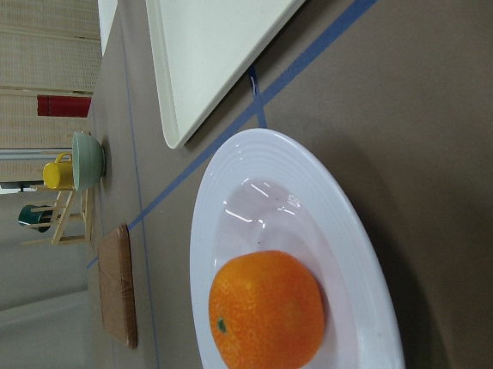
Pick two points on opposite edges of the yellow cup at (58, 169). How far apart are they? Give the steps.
Actual size: about 8.9 cm
Edge pixels: (58, 154), (58, 189)
Size in the image = 189 - 154 = 35 px
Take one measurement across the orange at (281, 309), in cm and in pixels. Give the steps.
Actual size: about 6.6 cm
Edge pixels: (209, 309), (322, 309)
Size in the image = 322 - 209 = 113 px
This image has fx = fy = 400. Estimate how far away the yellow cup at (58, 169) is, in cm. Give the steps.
Distance from the camera = focal length * actual size / size in the image = 400 * 8.9 / 35 = 101.7 cm
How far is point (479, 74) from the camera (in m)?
0.152
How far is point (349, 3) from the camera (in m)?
0.211
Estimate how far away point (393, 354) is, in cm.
14.6
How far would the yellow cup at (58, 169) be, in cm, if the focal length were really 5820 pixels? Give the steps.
Distance from the camera = focal length * actual size / size in the image = 5820 * 8.9 / 35 = 1479.9 cm
